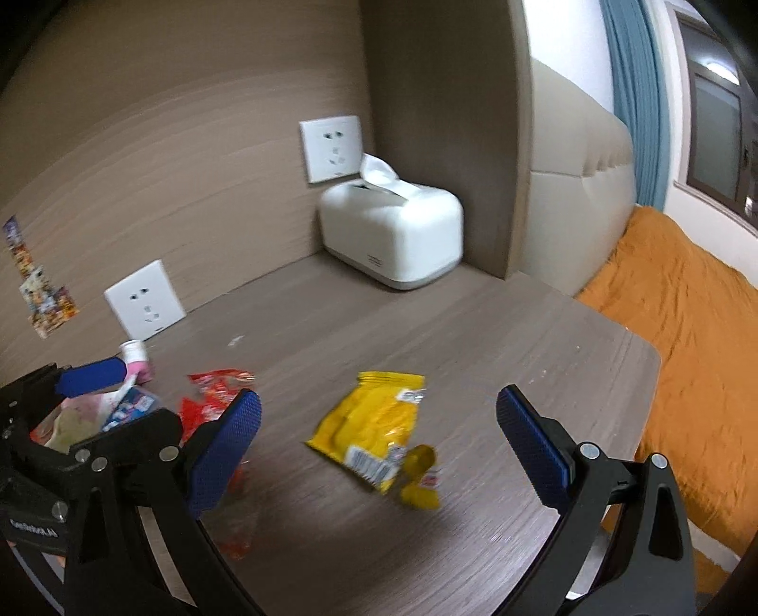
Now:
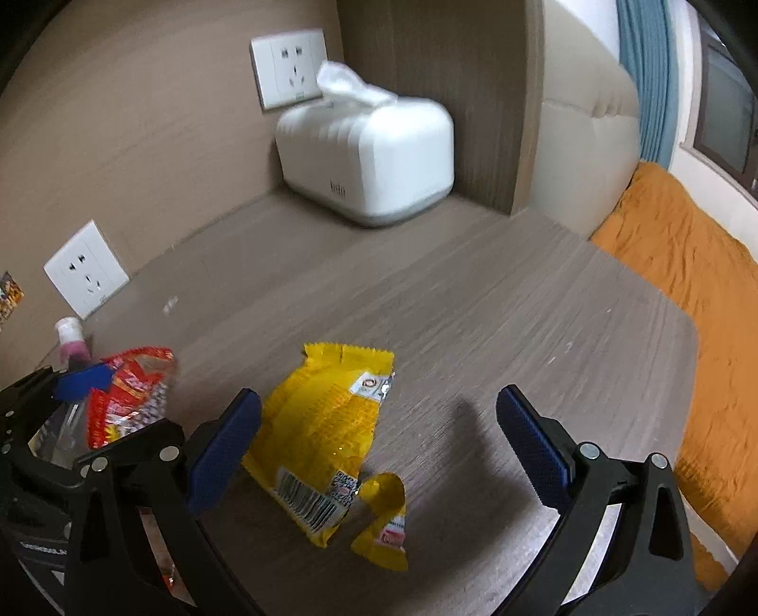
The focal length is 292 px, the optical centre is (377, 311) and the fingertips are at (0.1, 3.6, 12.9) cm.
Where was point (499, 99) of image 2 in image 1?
[497, 181]
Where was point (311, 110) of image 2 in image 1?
[351, 190]
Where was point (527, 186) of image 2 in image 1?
[519, 254]
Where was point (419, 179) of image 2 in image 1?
[437, 254]
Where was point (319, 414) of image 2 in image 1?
[378, 411]
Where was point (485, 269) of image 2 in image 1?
[485, 321]
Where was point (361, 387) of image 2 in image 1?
[403, 396]
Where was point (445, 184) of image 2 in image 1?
[456, 256]
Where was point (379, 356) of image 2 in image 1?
[414, 378]
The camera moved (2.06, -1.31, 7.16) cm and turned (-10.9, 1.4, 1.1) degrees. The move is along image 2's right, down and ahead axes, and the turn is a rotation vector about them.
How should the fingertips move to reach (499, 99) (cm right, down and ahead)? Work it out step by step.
In image 1: (497, 181)
Lens distortion: too large to triangulate
Depth by eye ≈ 16.6 cm
Right of the camera ≈ 9.5 cm
Down from the camera ≈ -16.4 cm
Offset = (right, down, depth) − fingertips = (9.5, -16.4, 16.6) − (0.1, 3.6, 12.9) = (9.4, -20.0, 3.7) cm
Between the fingers? no
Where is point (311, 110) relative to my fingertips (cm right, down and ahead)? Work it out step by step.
In image 1: (351, 190)
Lens distortion: too large to triangulate
Depth by eye ≈ 20.7 cm
Right of the camera ≈ -5.8 cm
Down from the camera ≈ -17.7 cm
Offset = (right, down, depth) − fingertips = (-5.8, -17.7, 20.7) − (0.1, 3.6, 12.9) = (-5.9, -21.3, 7.8) cm
Between the fingers? no
